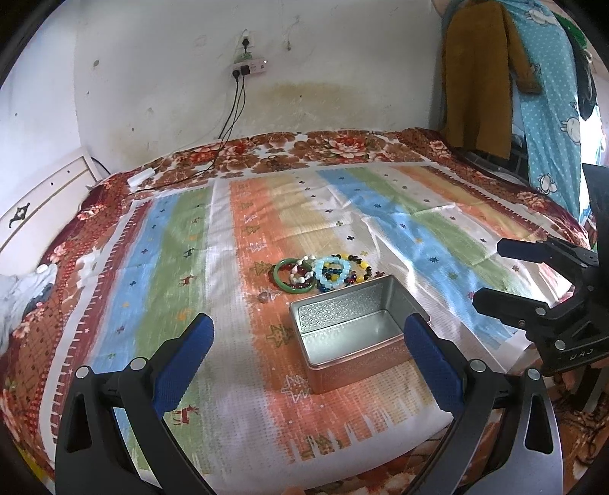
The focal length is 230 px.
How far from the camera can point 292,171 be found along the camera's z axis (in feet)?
2.75

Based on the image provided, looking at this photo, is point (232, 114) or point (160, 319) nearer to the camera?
point (160, 319)

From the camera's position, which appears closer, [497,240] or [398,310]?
[398,310]

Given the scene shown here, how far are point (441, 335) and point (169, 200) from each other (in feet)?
2.73

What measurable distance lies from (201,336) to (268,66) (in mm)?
1190

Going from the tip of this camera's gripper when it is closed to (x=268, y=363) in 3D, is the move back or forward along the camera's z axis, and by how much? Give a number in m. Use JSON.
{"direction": "forward", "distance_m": 0.135}

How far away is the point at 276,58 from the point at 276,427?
1.27 meters

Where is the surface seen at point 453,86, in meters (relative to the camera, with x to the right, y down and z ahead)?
(0.788, -0.896, 0.848)

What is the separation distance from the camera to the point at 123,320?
29.9cm

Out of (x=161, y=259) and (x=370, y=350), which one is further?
(x=161, y=259)

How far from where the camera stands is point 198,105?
86.4cm

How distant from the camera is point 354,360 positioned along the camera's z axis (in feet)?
0.68

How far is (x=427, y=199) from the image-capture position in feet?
2.14

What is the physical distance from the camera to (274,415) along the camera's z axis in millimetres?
207

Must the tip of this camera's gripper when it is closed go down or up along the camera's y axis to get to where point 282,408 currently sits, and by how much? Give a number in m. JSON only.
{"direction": "down", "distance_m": 0.138}

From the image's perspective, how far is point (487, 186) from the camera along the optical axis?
785 mm

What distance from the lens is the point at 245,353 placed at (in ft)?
0.90

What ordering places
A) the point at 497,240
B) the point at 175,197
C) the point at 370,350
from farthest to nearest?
the point at 175,197 > the point at 497,240 > the point at 370,350

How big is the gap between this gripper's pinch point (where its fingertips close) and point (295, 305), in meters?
0.14

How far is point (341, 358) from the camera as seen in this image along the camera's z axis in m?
0.20

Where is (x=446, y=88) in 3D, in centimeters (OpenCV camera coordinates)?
(75.5, -89.5, 88.0)

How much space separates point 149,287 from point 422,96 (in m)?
1.61

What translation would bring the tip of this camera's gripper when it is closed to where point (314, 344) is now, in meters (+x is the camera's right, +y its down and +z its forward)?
(0.008, 0.087, 0.158)

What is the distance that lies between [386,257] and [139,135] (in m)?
1.24

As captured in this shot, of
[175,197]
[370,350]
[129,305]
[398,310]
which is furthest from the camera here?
[175,197]

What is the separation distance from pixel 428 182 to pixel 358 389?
801mm

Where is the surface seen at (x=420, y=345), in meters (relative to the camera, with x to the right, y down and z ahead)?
(0.050, 0.041, 0.089)
